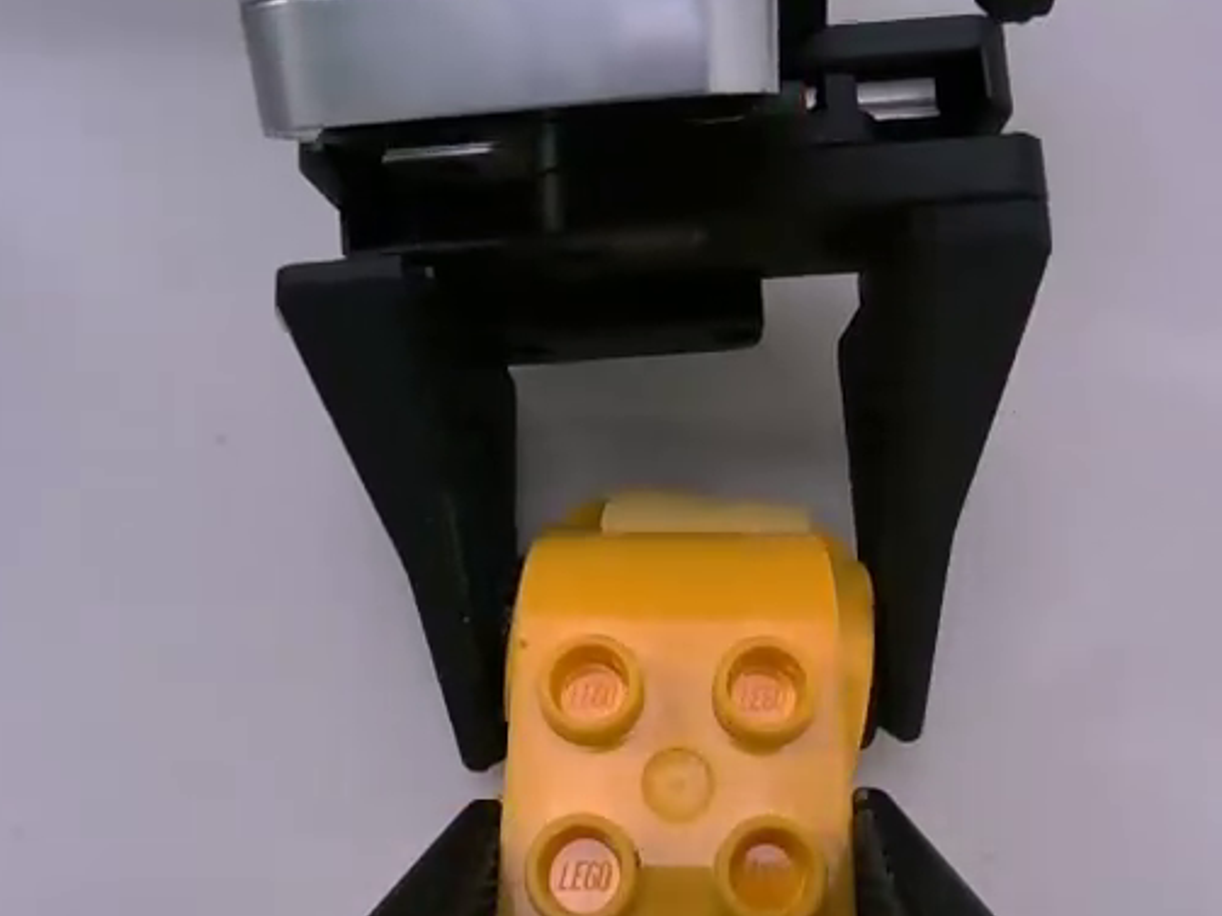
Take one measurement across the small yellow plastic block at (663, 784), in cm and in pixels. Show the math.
Physical span ≈ 3.1 cm
Opposite edges: (505, 782), (850, 788)
Span in pixels = √((850 - 505)² + (788 - 782)²) = 345 px
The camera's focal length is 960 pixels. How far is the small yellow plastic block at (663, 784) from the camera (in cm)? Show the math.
Distance = focal length × physical span / span in pixels = 960 × 3.1 / 345 = 8.6 cm
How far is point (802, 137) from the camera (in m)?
0.125
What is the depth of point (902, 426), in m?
0.130
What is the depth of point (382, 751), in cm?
16.4
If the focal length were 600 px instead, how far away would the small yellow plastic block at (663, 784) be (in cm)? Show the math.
Distance = focal length × physical span / span in pixels = 600 × 3.1 / 345 = 5.4 cm
